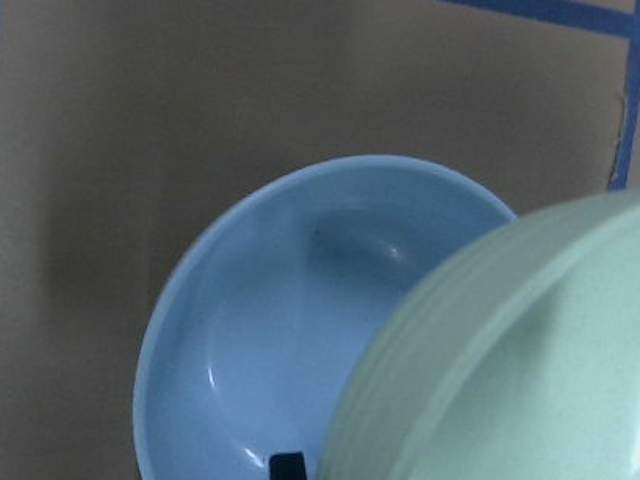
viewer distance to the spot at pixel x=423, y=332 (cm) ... 13.1
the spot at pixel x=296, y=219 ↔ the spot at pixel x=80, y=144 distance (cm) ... 7.2
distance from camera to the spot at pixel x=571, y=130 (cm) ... 28.8
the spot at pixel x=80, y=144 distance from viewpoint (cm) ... 22.0
